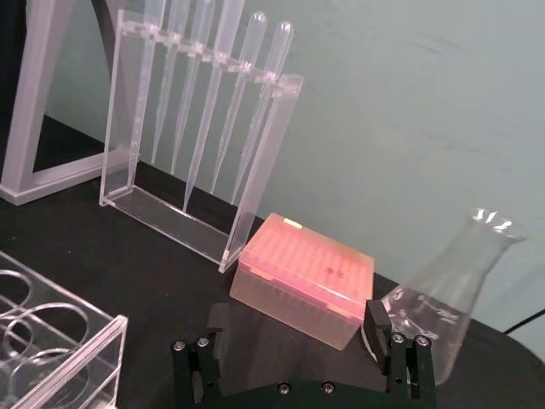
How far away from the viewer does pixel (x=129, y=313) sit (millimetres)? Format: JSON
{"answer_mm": 257}
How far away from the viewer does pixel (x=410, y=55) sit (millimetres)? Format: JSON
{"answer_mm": 575}
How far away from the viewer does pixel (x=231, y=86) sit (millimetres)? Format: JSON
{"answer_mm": 698}
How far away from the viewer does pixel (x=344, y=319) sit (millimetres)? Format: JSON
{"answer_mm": 277}
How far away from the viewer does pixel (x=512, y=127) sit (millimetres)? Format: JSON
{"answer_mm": 571}
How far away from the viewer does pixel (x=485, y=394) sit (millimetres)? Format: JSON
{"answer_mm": 309}
